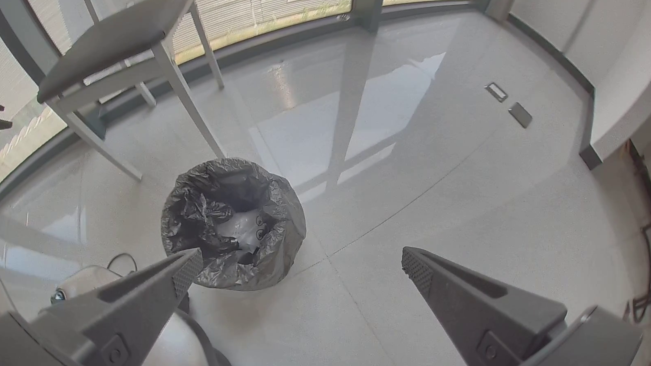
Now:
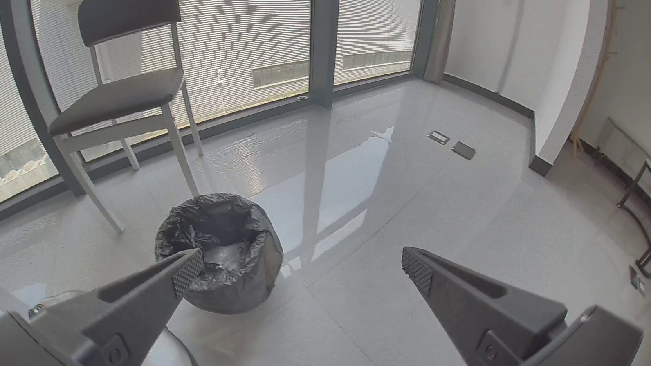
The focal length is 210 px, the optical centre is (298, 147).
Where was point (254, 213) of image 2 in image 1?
[273, 192]
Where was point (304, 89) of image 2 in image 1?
[346, 7]
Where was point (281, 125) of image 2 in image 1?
[315, 51]
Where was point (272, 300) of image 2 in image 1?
[290, 263]
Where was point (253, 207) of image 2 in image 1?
[272, 184]
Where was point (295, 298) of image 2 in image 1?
[314, 264]
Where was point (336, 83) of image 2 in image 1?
[384, 4]
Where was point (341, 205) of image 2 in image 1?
[377, 161]
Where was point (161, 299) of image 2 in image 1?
on the gripper
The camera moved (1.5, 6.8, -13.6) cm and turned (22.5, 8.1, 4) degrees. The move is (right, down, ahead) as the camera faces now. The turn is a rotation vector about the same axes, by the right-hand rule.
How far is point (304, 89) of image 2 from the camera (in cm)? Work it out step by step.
In image 1: (346, 7)
Lens distortion: too large to triangulate
Depth ~ 143.8 cm
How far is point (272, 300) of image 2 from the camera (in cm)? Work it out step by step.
In image 1: (290, 263)
Lens distortion: too large to triangulate
Depth ~ 48.1 cm
